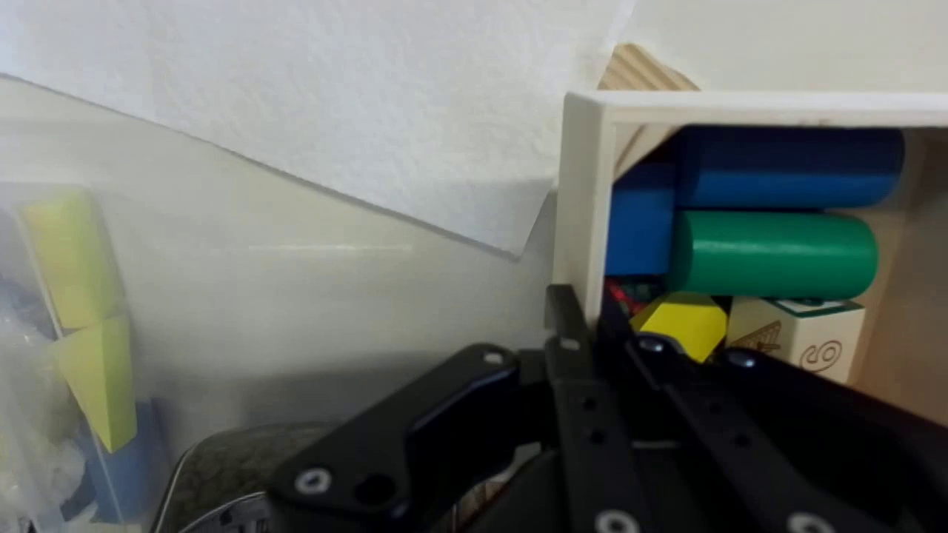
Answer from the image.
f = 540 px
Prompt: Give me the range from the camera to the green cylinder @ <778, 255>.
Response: 16.7 cm

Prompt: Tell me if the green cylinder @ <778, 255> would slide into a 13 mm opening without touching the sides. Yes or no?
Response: No

